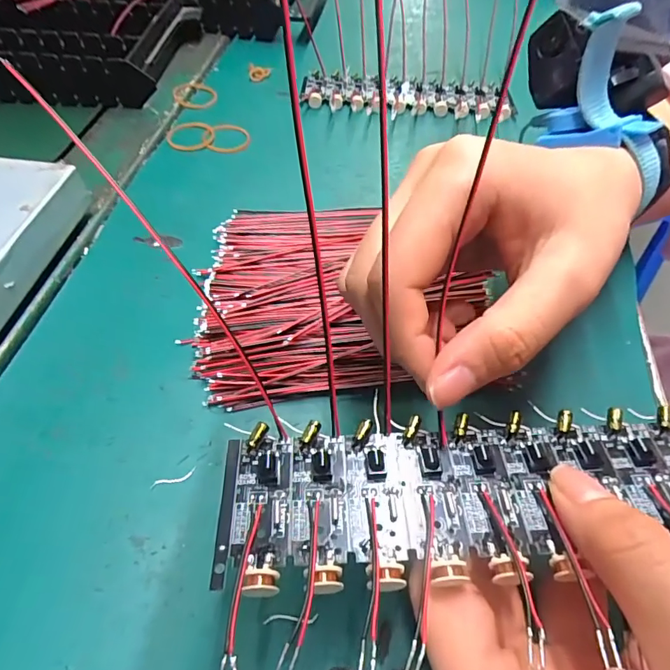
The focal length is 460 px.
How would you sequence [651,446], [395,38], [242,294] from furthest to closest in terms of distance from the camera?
1. [395,38]
2. [242,294]
3. [651,446]

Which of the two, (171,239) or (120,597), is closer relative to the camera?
(120,597)

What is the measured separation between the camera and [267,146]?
12.52 inches

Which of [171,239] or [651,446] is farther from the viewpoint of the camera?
[171,239]

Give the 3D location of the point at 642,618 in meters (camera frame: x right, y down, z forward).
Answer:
(0.063, 0.058, 0.094)

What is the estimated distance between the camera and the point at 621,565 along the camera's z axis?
0.100 metres

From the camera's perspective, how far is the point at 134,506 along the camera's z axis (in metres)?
0.174

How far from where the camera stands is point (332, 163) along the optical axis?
1.017ft

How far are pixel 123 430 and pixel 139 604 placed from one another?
2.63 inches

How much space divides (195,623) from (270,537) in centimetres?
6.2

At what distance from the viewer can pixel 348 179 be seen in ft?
0.988

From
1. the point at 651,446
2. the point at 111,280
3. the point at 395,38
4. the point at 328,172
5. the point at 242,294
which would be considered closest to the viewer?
the point at 651,446

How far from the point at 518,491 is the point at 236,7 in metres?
0.436

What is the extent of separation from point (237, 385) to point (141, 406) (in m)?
0.043

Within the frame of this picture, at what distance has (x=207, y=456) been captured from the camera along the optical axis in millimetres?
187

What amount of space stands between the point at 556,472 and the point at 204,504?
0.409 ft

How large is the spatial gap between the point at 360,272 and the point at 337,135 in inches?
8.74

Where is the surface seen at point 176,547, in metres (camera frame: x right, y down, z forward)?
(-0.057, 0.077, 0.167)

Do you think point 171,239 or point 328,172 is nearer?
point 171,239

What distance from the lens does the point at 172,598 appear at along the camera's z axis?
15.8 cm

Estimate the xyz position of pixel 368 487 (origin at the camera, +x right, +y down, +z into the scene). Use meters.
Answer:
(0.010, 0.044, 0.132)

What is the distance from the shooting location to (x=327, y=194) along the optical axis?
0.292m

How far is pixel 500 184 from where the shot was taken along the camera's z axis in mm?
128
